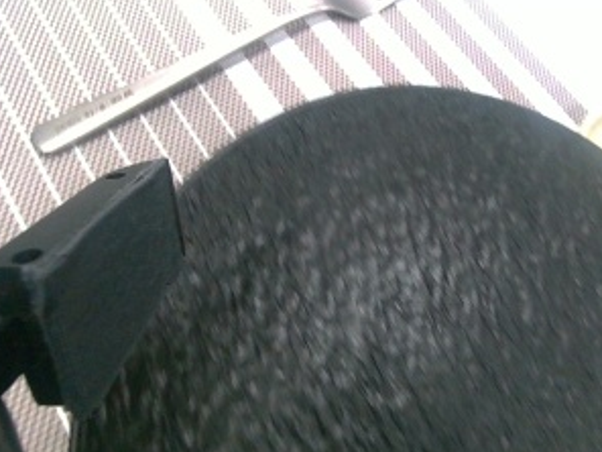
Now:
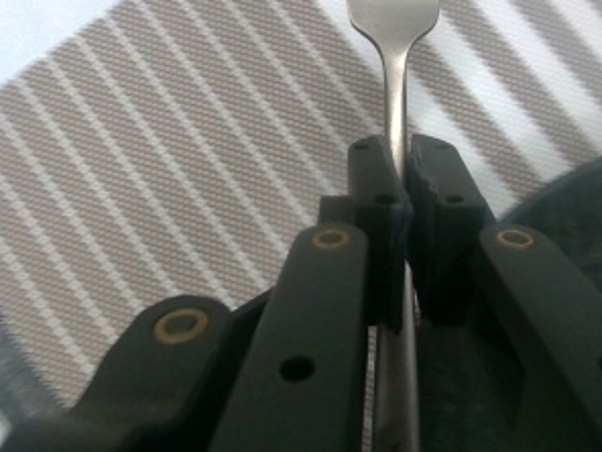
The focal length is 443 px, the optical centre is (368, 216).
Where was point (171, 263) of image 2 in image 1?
out of view
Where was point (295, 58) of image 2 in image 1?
[136, 16]
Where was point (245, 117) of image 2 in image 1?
[76, 49]
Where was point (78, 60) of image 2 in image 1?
out of view
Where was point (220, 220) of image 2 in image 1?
[23, 122]
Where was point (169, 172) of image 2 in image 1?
out of view
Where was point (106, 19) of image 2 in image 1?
out of view
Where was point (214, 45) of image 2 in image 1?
out of view
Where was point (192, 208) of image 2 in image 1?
out of view
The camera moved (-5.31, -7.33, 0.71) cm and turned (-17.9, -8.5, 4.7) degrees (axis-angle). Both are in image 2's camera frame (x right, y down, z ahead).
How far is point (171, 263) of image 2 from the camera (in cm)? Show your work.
Match in image 1: out of view, so can't triangulate
Depth by eye ≈ 14.5 cm
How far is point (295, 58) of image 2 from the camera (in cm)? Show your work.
Match in image 1: (136, 16)
Lens distortion: small
With the camera's turn undone = (136, 16) rotated by (17.9, 8.5, -4.7) degrees = (153, -138)
Parallax in y = -138 − 58 = -196 px
Pixels from centre = -138 − 216 = -354 px
Depth = (focal length × move down − pixels from centre × move ahead) ÷ parallax = (443 × (-7.33) − (-354) × 0.71) ÷ (-196) = (-3247.19 − (-251.34)) ÷ (-196) = -2995.85 ÷ (-196) = 15.3 cm
